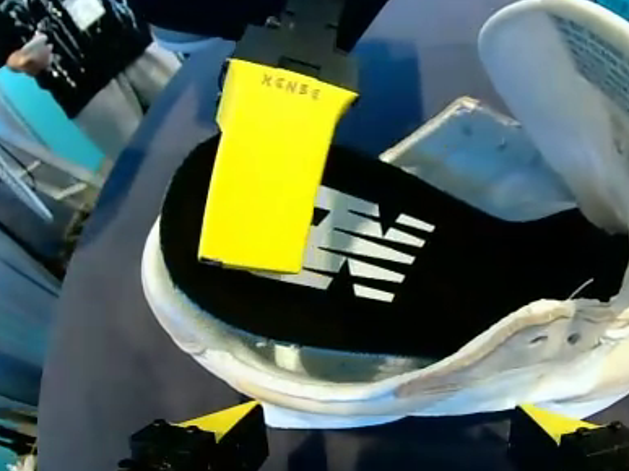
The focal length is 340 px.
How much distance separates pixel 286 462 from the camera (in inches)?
6.18

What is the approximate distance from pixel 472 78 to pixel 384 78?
0.087 meters

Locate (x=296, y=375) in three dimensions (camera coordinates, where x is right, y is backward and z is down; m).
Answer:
(-0.007, -0.102, 0.044)

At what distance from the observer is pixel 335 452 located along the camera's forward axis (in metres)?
0.153

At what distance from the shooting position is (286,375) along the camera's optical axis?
0.101m

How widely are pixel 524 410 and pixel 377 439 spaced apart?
3.48 inches

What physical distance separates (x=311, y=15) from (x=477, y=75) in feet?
0.944

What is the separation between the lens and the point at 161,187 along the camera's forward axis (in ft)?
1.058

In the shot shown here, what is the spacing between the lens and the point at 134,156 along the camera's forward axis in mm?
385

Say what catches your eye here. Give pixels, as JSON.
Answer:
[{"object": "black insole", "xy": [382, 259]}]

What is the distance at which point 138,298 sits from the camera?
0.834 feet

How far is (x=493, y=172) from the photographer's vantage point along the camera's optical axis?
0.362 feet

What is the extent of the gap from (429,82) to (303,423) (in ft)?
1.005

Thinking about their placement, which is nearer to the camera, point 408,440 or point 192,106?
point 408,440

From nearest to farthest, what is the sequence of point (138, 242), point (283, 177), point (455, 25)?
point (283, 177), point (138, 242), point (455, 25)

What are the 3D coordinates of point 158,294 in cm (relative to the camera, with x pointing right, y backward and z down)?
(-4.7, -9.3, 1.6)

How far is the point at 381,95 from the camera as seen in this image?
0.301 m

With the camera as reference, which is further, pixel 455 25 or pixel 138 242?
pixel 455 25
